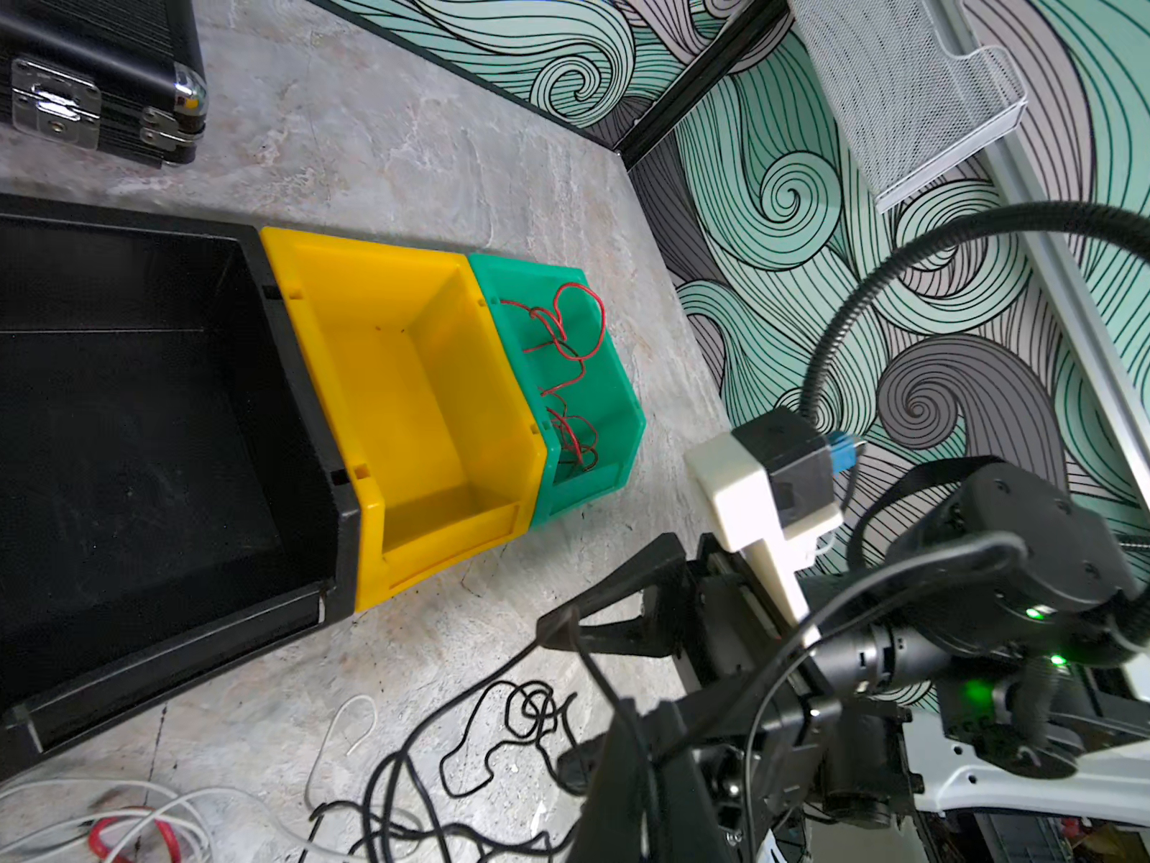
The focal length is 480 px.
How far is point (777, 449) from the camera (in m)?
0.166
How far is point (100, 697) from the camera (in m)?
0.174
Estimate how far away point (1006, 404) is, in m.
0.599
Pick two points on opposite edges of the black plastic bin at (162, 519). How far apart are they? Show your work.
Real size ≈ 18.6 cm
Edge pixels: (159, 216), (159, 700)
Apparent size = 700 − 216 = 484 px
